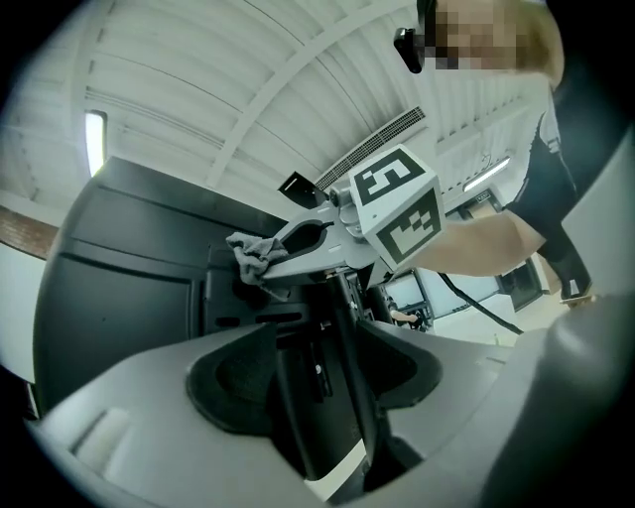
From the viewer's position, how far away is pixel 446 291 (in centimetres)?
265.3

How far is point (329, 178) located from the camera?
151.8 centimetres

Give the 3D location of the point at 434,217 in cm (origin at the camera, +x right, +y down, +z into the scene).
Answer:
(8.9, -2.5, 9.5)

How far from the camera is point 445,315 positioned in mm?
2523

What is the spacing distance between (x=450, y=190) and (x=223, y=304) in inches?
162.60

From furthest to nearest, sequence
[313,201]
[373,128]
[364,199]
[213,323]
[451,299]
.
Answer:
1. [451,299]
2. [373,128]
3. [313,201]
4. [213,323]
5. [364,199]

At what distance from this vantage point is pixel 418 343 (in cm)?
4.9

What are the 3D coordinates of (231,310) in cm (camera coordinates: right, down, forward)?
(-10.4, 7.4, 16.5)

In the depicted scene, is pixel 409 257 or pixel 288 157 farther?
pixel 288 157

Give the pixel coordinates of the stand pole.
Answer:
(315, 422)

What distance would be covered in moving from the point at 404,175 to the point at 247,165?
175.5 centimetres

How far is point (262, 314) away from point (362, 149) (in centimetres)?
161.2

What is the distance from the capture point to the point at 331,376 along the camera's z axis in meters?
0.266

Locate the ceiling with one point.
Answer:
(248,80)

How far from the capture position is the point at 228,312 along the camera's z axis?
0.161 meters

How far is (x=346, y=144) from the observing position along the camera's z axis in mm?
1426

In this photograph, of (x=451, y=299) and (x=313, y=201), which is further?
(x=451, y=299)

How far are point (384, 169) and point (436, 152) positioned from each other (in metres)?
2.457

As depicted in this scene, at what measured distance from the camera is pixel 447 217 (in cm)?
293.2
